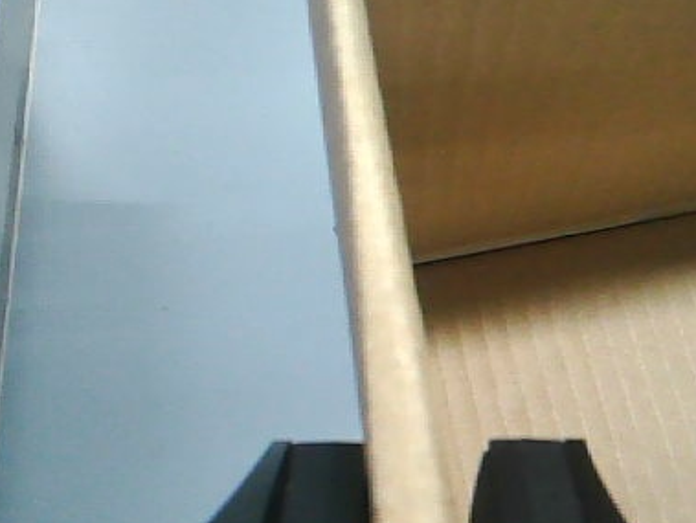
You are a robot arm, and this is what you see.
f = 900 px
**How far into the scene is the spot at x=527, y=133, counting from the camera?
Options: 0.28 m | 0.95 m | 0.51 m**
0.28 m

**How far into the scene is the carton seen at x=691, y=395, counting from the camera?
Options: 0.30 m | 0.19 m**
0.30 m

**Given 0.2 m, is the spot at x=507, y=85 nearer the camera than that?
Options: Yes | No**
No

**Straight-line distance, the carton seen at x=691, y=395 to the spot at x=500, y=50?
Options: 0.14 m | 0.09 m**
0.14 m

